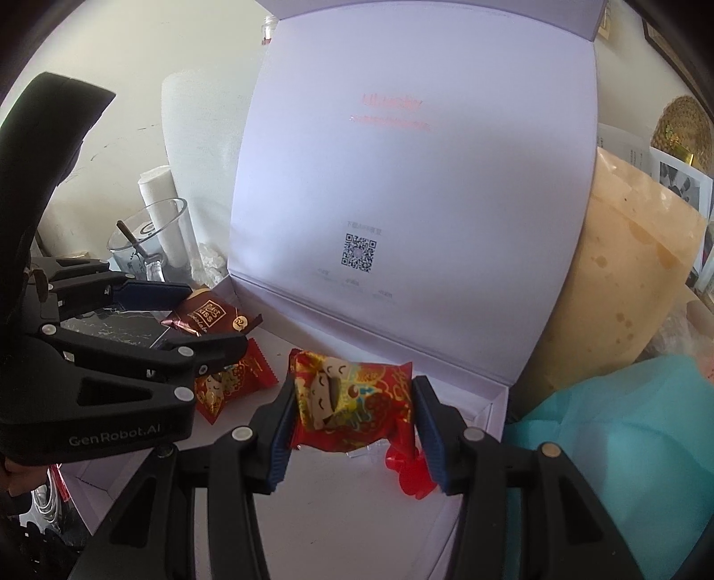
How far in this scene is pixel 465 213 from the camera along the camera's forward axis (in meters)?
0.12

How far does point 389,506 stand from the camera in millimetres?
140

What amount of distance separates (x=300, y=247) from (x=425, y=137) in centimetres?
10.1

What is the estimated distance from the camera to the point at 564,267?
10.8 centimetres

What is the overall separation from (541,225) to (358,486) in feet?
0.60

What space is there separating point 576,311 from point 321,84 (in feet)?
0.66

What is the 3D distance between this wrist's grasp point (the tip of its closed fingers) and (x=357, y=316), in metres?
0.05

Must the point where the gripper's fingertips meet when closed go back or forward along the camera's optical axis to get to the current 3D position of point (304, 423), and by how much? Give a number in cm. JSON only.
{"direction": "back", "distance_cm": 3.7}

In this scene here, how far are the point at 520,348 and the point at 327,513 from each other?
0.15 metres

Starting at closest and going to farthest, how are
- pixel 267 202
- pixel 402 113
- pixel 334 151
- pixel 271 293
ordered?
pixel 402 113
pixel 334 151
pixel 267 202
pixel 271 293

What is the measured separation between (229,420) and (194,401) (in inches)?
4.72

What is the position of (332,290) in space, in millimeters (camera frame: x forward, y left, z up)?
(170, 14, 12)

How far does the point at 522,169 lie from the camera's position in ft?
0.34

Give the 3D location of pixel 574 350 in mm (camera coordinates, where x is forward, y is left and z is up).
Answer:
(118, -125, -23)

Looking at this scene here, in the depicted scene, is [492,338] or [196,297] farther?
[196,297]

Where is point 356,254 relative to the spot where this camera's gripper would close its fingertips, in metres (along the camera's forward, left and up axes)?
(0.026, 0.000, 0.068)

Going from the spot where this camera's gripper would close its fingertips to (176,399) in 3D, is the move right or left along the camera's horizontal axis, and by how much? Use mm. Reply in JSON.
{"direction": "left", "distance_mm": 59}

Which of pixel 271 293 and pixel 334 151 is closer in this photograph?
pixel 334 151

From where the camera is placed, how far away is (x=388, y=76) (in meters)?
0.11

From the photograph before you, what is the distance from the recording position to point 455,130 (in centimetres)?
11.0

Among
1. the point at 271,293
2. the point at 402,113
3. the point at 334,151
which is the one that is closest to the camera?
the point at 402,113

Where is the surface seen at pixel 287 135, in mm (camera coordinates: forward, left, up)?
(149, 44, 113)

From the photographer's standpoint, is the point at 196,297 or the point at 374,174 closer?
the point at 374,174

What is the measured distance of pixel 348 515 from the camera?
13.7cm

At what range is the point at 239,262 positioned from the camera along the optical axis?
0.654ft

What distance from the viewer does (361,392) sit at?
98mm

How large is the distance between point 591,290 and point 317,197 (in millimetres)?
163
